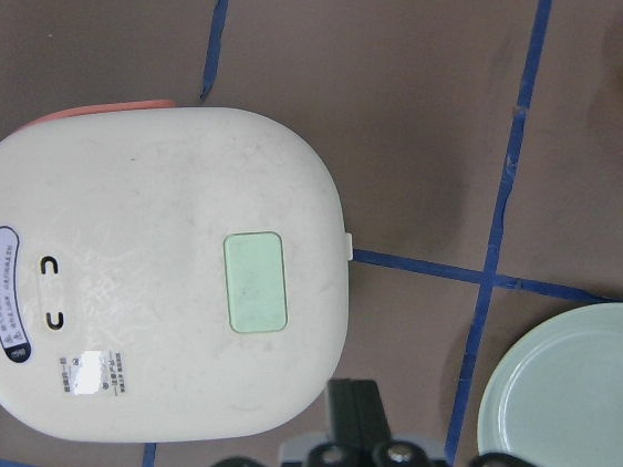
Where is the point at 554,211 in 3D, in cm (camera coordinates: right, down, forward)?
(19.0, -1.7, 39.7)

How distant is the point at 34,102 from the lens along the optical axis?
0.419 meters

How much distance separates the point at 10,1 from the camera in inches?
16.20

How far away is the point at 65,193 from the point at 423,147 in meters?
0.265

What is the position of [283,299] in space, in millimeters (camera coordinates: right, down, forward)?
(-12, 29, 229)

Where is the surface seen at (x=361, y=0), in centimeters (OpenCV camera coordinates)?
(3.8, -18.0, 39.1)

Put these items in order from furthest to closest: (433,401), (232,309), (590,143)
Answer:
(433,401) → (590,143) → (232,309)

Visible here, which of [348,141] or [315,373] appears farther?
[348,141]

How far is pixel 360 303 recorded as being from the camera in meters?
0.417

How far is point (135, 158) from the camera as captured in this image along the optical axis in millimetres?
228

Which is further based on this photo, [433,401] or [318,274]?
[433,401]

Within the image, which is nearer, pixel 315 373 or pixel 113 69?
pixel 315 373

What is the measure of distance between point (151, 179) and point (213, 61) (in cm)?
21.0

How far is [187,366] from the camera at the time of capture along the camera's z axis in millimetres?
234

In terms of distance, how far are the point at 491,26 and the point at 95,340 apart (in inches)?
13.70

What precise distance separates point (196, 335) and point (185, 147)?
84 mm

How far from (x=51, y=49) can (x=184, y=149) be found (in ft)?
0.877

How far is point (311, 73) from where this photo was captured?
1.312 ft

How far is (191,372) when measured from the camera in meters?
0.235

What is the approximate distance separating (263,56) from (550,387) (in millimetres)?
345

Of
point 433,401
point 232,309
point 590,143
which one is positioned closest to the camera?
point 232,309

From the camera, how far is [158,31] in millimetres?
405

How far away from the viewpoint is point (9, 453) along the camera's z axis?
1.498 feet
